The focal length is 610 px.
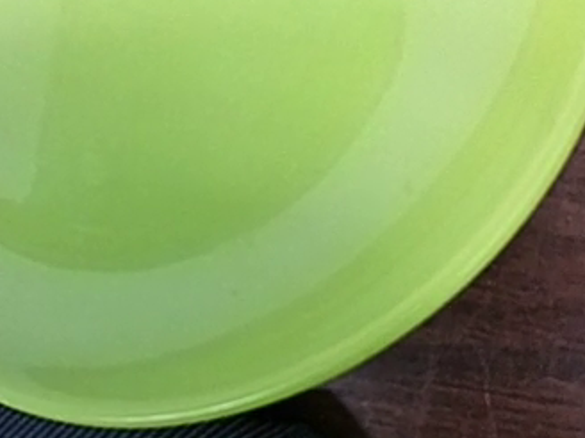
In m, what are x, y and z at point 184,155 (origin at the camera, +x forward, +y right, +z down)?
(0.089, -0.016, -0.010)

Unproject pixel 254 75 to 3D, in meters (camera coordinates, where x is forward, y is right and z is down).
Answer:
(0.087, -0.005, -0.021)

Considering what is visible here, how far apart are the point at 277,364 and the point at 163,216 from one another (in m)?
0.031

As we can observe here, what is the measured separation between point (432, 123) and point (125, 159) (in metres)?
0.048

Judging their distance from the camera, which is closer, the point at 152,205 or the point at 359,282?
the point at 359,282

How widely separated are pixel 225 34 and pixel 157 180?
2.5 cm

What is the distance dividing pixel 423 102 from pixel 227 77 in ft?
0.100

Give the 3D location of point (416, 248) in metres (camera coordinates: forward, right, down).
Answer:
(0.067, 0.014, 0.003)

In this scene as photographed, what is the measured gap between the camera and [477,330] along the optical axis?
0.268ft

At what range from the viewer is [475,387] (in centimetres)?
8.1

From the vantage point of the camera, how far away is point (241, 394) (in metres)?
0.070

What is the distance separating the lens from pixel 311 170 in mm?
81

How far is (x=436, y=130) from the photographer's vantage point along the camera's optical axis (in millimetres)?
71

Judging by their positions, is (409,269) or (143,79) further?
(143,79)

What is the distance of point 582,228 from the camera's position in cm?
7.9

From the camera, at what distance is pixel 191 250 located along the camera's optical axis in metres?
0.085

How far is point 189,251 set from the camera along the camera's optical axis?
0.278ft

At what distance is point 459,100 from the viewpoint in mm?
70

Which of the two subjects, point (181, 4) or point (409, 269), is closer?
point (409, 269)

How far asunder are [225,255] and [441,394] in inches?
1.44
